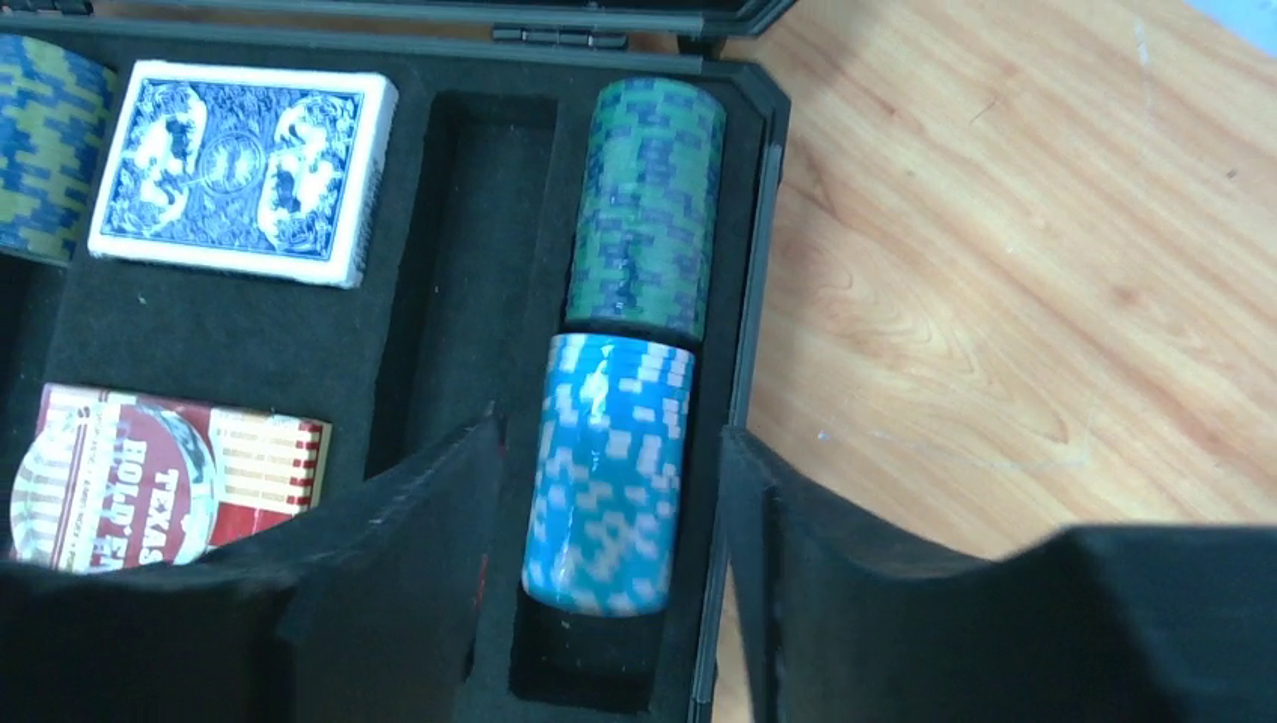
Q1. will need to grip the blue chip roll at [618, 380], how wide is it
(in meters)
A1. 0.038 meters

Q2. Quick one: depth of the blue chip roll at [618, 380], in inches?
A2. 6.6 inches

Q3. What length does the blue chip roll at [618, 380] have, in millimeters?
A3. 71 millimeters

